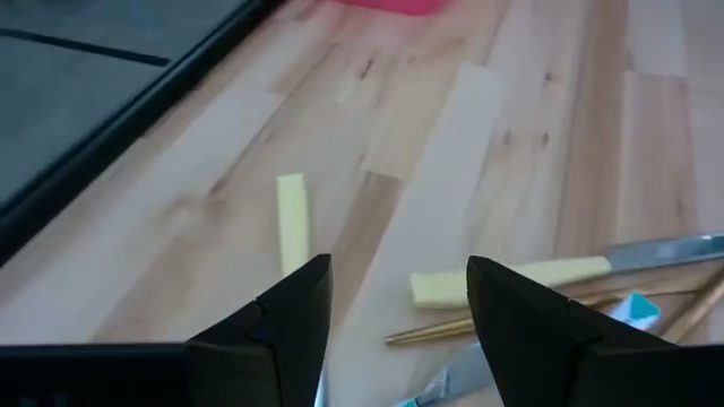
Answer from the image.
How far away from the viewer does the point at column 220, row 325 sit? 65 millimetres.
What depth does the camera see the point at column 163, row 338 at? 204 millimetres.
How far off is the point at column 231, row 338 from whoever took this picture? 60 millimetres.
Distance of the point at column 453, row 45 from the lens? 346 millimetres.
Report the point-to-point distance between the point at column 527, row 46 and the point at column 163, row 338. 368 millimetres.
